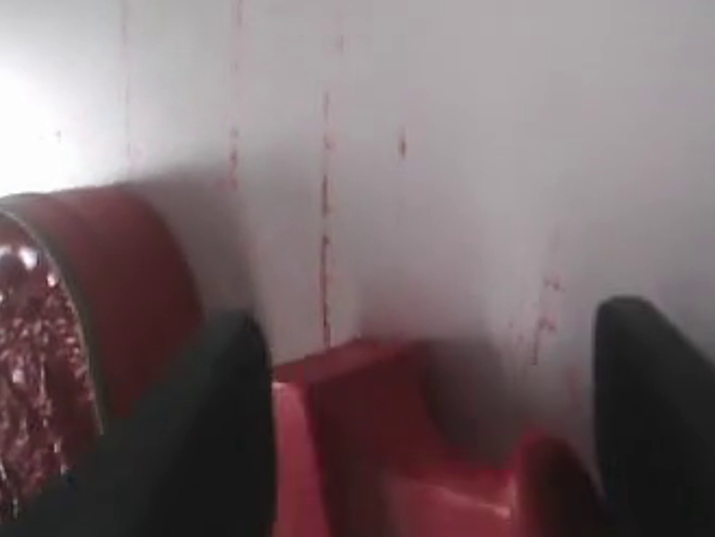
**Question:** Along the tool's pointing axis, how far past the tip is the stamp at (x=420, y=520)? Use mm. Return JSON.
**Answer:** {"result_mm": 6}

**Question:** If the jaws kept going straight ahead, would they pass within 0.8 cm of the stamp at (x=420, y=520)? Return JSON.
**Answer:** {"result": false}

